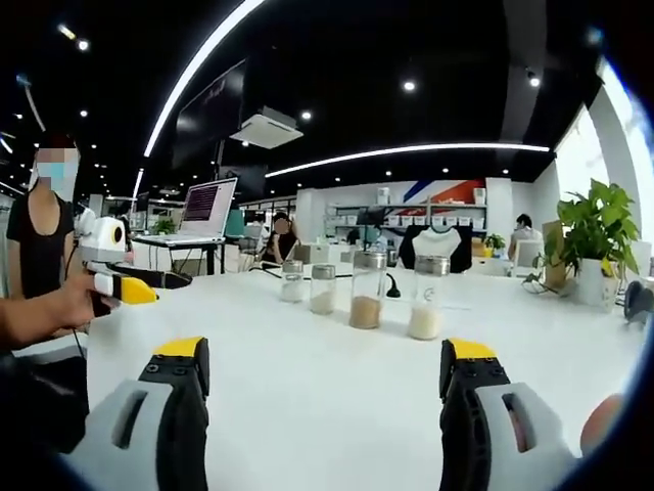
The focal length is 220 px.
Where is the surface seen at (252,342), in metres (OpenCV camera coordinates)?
(-0.096, 0.128, 0.254)

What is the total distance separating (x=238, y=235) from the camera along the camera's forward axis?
186.9cm

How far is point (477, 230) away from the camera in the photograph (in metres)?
3.73

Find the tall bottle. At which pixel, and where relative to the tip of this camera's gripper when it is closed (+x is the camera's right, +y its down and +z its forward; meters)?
(366, 288), offset (0.051, 0.010, 0.190)

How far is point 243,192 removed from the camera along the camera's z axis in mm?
1912

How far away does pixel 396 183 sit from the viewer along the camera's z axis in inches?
206.30

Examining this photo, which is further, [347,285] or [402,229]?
[402,229]

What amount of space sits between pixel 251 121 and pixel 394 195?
3914mm

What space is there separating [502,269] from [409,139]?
113.86 inches

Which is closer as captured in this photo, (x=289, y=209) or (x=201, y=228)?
(x=201, y=228)

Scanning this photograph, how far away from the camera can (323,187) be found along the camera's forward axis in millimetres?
5883

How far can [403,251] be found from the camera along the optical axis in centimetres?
123.2

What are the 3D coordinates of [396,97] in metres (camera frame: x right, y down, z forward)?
(1.019, -2.099, 2.416)

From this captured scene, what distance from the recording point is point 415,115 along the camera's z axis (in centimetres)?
275.7

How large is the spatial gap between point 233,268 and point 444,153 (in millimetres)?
4604

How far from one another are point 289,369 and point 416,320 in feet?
0.62

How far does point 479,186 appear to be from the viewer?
391.1 cm

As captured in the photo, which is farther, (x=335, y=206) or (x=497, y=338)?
(x=335, y=206)

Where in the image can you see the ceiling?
(430, 61)
